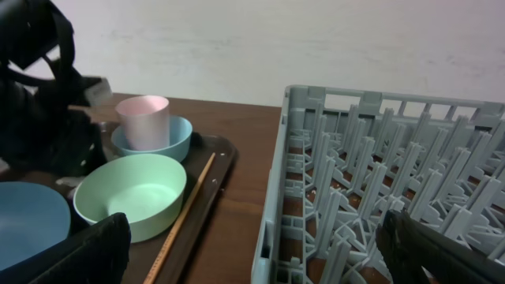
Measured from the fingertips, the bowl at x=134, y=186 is 29.0 centimeters away.
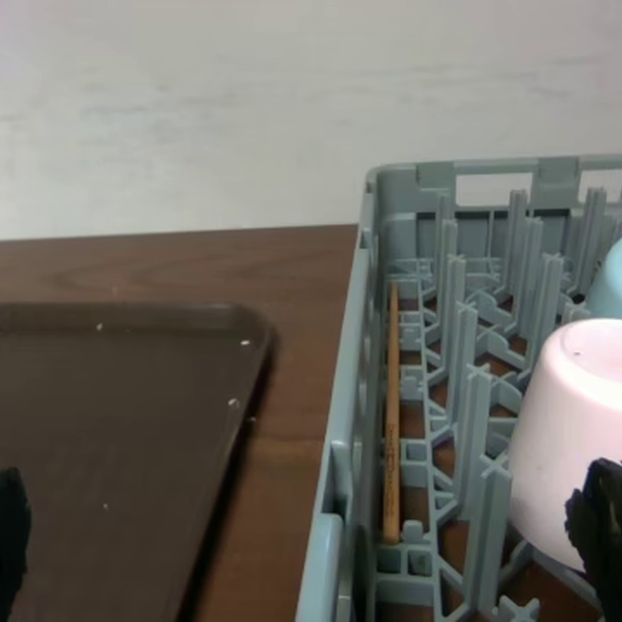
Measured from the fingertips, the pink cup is 15.3 centimeters away.
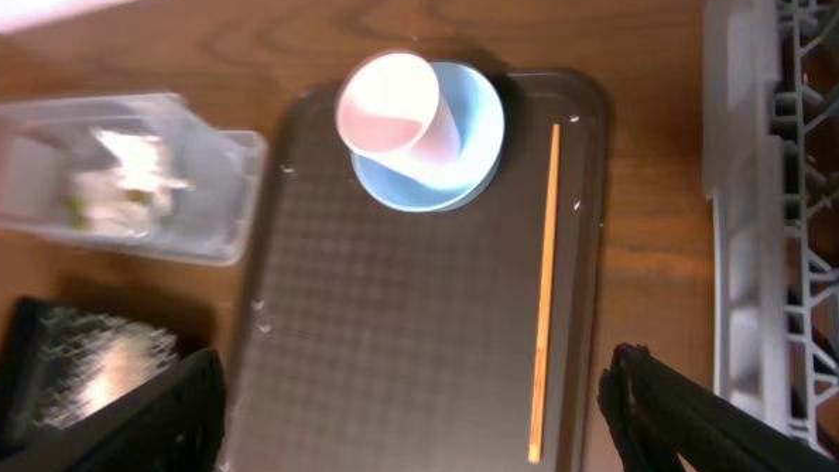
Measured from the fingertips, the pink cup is 24.0 centimeters away.
